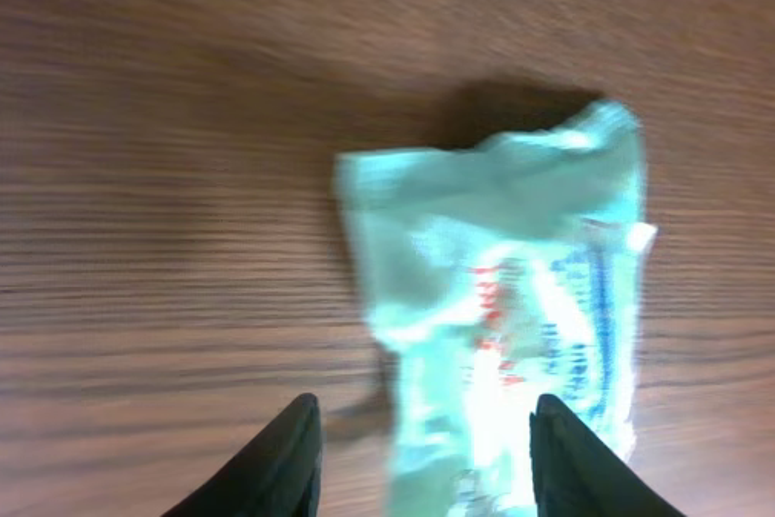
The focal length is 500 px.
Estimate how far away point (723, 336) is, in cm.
18.5
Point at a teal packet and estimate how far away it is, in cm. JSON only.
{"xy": [502, 235], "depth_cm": 10.6}
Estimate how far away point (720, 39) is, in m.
0.14
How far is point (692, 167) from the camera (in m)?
0.15
